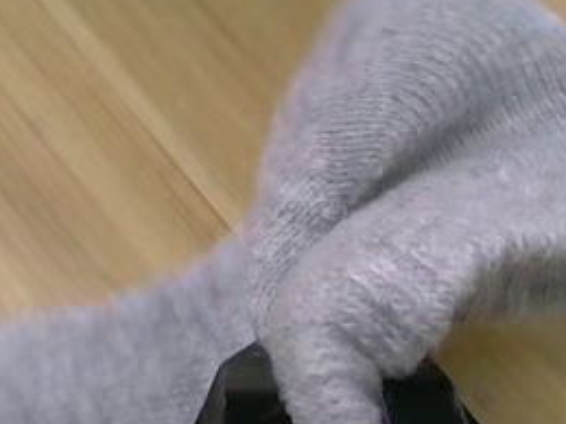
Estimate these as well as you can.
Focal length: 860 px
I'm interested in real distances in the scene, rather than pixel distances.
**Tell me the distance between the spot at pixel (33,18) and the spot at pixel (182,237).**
Just about 5.5 centimetres.

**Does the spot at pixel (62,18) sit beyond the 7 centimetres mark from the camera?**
Yes.

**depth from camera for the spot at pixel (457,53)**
Depth: 10.1 centimetres.

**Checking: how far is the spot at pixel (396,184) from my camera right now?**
Looks like 9.7 centimetres.

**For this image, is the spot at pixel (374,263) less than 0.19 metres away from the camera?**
Yes.

